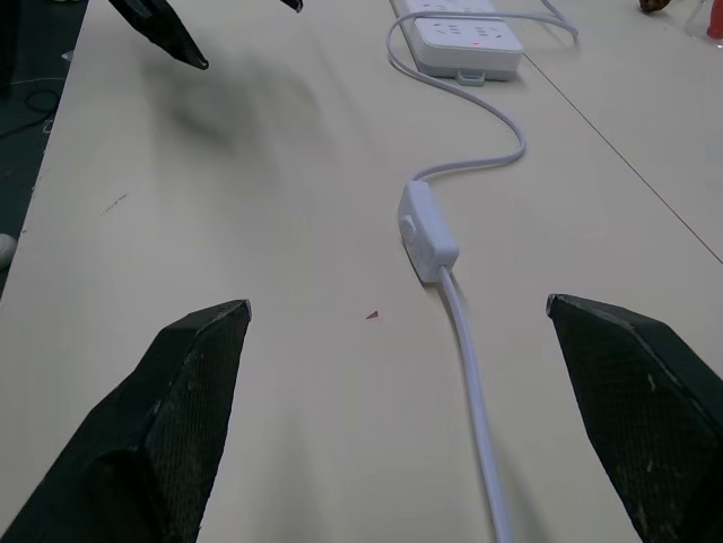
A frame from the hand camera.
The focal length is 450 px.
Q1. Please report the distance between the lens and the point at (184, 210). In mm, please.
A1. Roughly 247 millimetres.

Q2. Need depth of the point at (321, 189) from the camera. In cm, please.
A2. Roughly 27.2 centimetres.

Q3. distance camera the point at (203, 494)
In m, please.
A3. Roughly 0.074 metres.

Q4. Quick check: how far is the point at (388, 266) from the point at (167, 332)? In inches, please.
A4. Roughly 6.7 inches.

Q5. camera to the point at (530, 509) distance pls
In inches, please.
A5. Roughly 6.7 inches.

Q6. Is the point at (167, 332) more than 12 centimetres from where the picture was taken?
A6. No.

